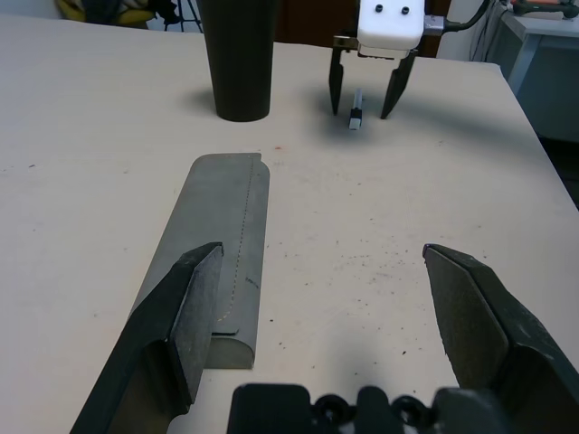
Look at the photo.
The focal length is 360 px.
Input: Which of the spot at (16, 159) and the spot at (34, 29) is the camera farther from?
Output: That would be the spot at (34, 29).
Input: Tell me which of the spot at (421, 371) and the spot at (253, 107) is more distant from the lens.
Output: The spot at (253, 107), by depth.
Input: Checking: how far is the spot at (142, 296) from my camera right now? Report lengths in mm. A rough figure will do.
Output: Approximately 165 mm.
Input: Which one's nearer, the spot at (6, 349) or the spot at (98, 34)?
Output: The spot at (6, 349), by the look of it.
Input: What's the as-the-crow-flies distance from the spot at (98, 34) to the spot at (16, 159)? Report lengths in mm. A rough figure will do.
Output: Close to 514 mm.
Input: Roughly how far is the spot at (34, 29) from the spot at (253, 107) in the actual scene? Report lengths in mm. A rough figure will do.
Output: About 644 mm.
